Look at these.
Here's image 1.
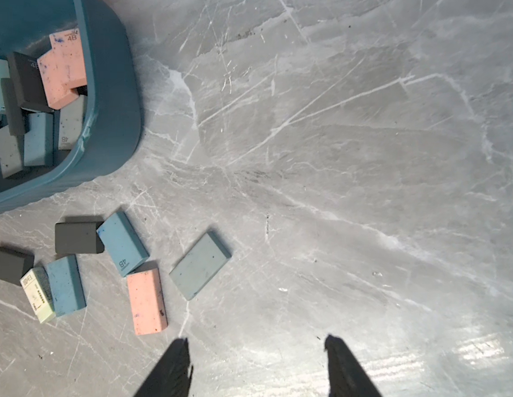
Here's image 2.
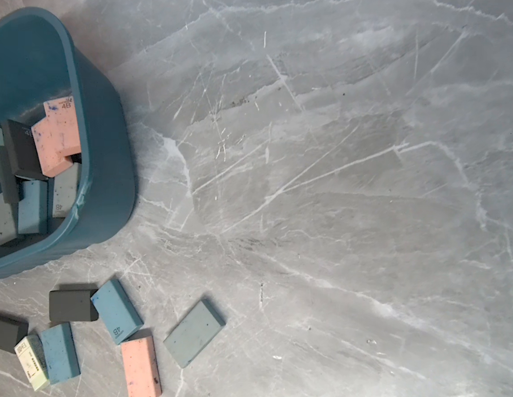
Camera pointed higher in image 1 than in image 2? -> no
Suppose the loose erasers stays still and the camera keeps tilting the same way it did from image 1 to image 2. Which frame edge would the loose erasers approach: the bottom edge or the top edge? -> the bottom edge
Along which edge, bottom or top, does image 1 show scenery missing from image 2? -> bottom
